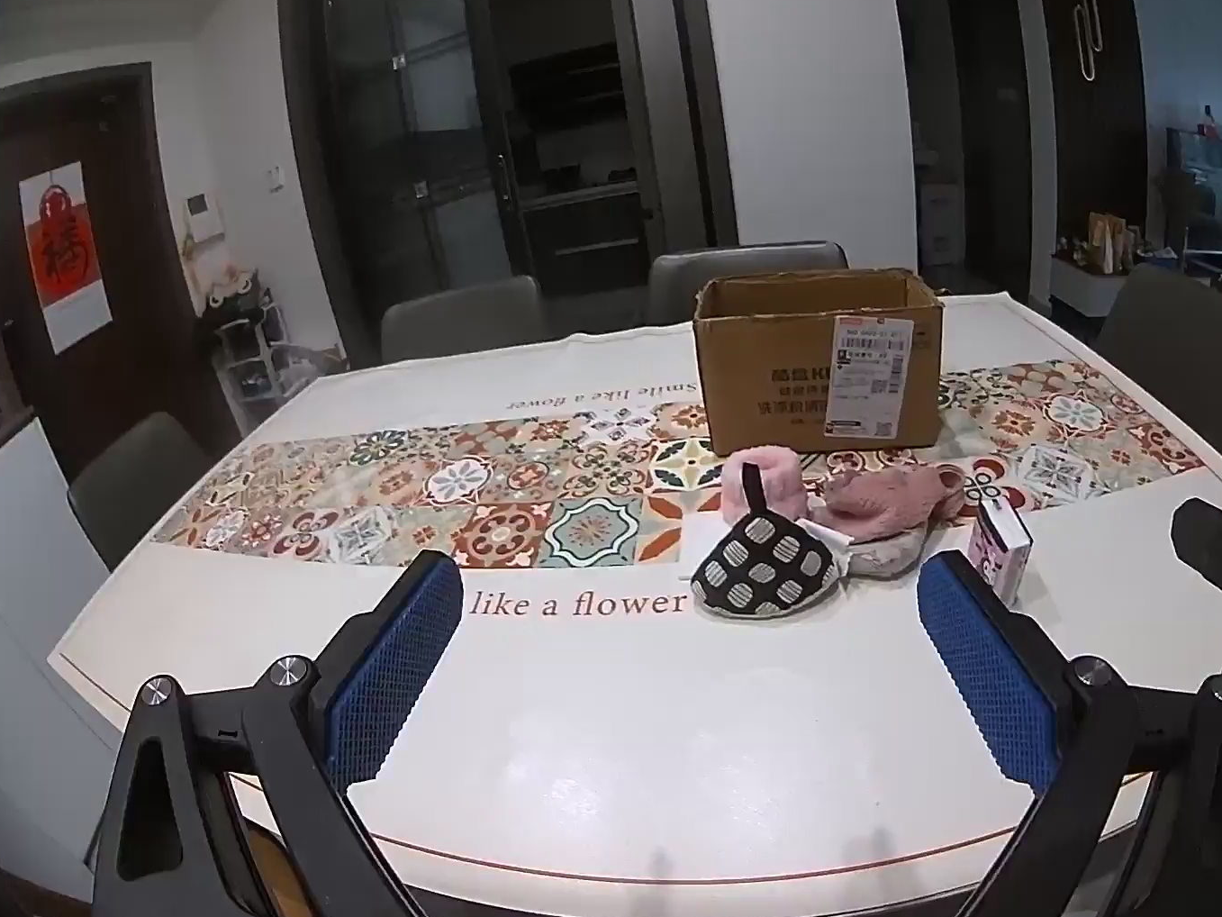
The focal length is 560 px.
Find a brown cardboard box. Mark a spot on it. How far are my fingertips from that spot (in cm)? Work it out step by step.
Where the fingertips would meet: at (688, 541), depth ≈ 13.1 cm
Brown cardboard box: at (773, 380), depth ≈ 51.7 cm
Forward = object depth − fingertip depth = 51.7 − 13.1 = 38.6 cm
Right of the fingertips ≈ 7.9 cm
Down from the fingertips ≈ -5.0 cm
Total distance = √(forward² + right² + down²) = √(38.6² + 7.9² + (-5.0)²) = 39.7 cm
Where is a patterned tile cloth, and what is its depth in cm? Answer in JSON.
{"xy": [583, 490], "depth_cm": 55.0}
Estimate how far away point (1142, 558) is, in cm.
32.9
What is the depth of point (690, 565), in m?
0.434
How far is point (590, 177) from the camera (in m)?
3.678
